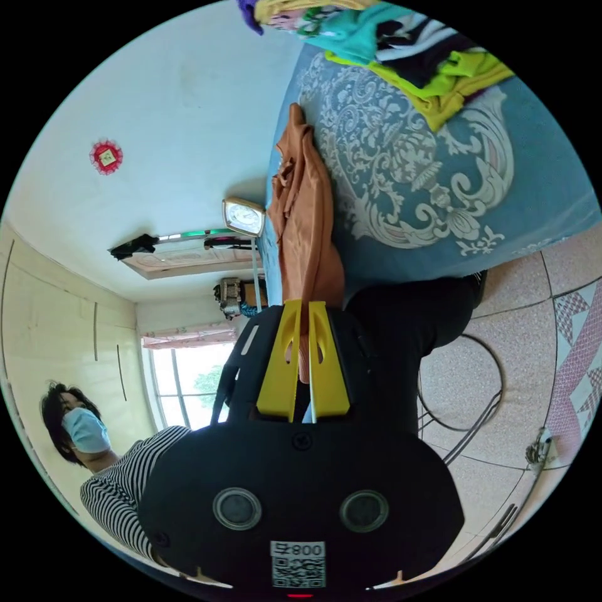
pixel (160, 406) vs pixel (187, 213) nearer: Pixel (187, 213).
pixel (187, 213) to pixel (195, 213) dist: 0.1m.
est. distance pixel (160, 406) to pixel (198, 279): 3.8m.
